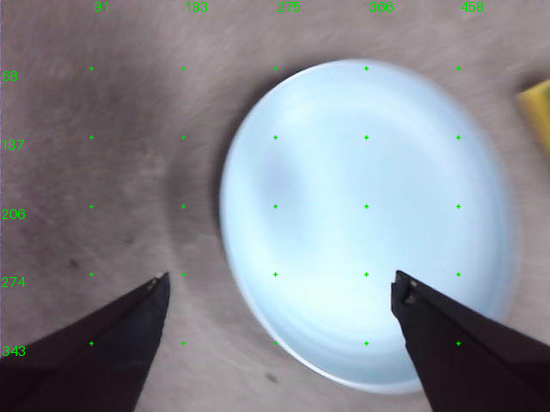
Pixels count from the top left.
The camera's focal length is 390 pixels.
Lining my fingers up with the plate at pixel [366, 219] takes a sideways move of 59mm to the right.
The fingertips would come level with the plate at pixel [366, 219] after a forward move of 137mm.
